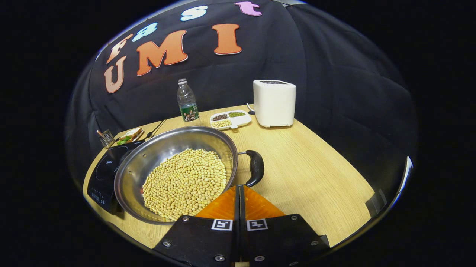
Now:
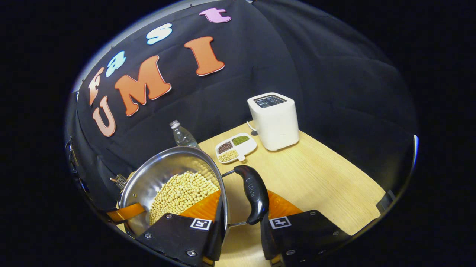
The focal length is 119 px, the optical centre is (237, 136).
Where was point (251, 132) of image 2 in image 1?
[248, 112]
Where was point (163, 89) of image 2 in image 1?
[180, 58]
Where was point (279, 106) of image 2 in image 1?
[281, 86]
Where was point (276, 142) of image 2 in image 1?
[270, 120]
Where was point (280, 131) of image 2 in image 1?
[277, 110]
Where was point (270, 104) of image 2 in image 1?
[274, 84]
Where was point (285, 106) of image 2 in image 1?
[286, 87]
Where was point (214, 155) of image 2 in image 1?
[208, 121]
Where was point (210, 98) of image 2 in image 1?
[219, 75]
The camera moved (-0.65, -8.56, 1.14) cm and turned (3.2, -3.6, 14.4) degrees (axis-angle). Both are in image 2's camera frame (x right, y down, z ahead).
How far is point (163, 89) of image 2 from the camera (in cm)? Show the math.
In image 1: (180, 58)
Lens distortion: too large to triangulate
Depth ≈ 48.6 cm
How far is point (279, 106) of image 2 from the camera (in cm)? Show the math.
In image 1: (281, 86)
Lens distortion: too large to triangulate
Depth ≈ 28.1 cm
